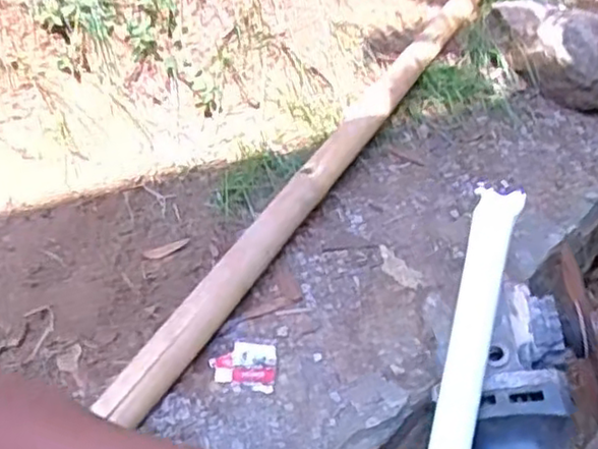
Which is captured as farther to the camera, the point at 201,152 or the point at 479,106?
the point at 479,106

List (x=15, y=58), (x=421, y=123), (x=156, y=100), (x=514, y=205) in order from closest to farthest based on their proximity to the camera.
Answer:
(x=514, y=205), (x=15, y=58), (x=156, y=100), (x=421, y=123)

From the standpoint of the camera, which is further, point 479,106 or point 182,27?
point 479,106

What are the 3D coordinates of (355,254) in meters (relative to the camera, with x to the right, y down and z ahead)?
(0.084, 0.044, 1.062)

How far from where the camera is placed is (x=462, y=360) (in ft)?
1.154

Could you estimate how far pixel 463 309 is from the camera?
0.355 meters

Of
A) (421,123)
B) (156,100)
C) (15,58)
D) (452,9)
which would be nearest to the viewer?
(15,58)

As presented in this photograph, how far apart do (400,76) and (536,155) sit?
27.6 centimetres

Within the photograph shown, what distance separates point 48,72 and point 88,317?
0.388m

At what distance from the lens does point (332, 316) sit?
3.186 feet

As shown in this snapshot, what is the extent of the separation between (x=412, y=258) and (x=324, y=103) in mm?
367

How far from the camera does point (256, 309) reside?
973mm

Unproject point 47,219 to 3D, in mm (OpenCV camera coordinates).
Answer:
(-360, -7, 1016)

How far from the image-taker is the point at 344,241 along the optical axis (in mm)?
1080

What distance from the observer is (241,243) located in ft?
3.108

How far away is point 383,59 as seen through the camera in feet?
4.361

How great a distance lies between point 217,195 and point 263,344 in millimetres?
277

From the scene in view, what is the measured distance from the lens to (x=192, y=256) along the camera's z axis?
3.383 ft

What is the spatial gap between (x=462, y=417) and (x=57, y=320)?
0.666 m

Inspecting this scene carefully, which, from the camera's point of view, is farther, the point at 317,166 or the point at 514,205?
the point at 317,166

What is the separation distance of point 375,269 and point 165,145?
390mm

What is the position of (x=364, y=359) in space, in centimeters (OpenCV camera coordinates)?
(8.4, 17.3, 91.5)

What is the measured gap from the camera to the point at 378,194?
1175 millimetres
